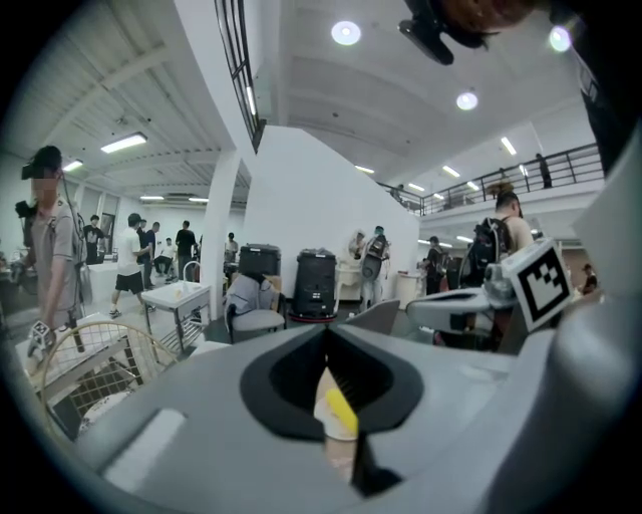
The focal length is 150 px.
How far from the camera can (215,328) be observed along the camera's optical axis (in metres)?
1.53

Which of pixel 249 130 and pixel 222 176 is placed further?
pixel 249 130

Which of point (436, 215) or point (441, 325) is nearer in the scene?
point (441, 325)

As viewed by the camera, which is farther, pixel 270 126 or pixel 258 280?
pixel 270 126

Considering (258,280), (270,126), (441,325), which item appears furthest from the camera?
(270,126)

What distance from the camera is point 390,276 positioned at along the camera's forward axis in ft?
11.13

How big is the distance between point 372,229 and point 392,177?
250.78 inches

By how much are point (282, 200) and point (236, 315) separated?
2.21 metres

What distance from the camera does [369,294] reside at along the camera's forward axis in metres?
2.58

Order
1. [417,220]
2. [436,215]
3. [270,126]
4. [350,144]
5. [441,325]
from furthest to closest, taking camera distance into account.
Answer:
1. [350,144]
2. [436,215]
3. [417,220]
4. [270,126]
5. [441,325]

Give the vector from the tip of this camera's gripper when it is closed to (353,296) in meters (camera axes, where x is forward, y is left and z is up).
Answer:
(2.959, -0.648, -0.932)

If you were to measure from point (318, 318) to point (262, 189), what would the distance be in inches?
98.62

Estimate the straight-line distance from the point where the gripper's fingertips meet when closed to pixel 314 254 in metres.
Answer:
2.02

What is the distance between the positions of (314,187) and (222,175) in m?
1.71

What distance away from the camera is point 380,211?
10.780 feet

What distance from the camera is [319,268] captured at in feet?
7.03

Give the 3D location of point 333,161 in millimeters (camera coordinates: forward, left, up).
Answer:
(2977, -236, 1924)

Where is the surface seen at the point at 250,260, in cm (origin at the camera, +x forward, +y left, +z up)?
(192.7, 98.1, -14.1)

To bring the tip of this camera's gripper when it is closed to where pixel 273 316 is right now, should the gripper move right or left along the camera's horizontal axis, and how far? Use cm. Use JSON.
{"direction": "left", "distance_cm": 45.3}

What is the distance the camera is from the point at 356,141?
573.1cm

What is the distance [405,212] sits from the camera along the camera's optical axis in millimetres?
3483

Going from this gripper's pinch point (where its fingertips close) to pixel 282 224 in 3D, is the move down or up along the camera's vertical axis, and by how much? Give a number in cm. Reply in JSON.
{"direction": "up", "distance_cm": 53.7}

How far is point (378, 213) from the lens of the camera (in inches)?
128.77

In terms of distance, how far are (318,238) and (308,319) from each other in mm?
1514

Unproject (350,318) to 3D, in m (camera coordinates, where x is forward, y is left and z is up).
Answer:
(0.797, -0.158, -0.387)

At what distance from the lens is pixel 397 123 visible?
4.39 meters

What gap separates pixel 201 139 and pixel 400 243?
4508 millimetres
